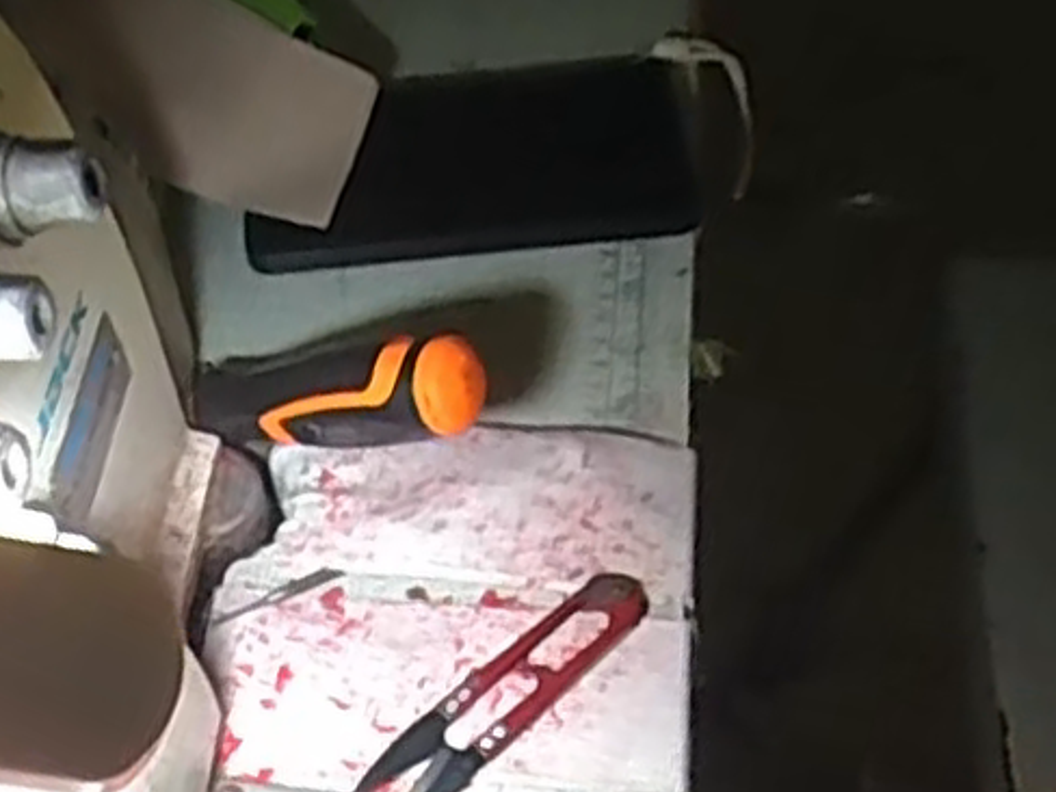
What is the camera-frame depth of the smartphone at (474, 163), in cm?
52.1
